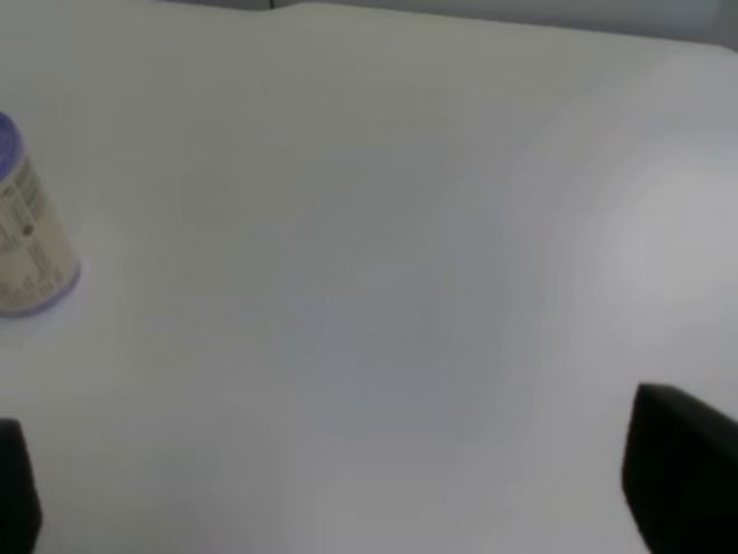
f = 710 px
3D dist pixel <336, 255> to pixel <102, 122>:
20.4 centimeters
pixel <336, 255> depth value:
44.9 centimeters
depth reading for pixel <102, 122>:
50.8 centimeters
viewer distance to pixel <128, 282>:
43.2 centimeters
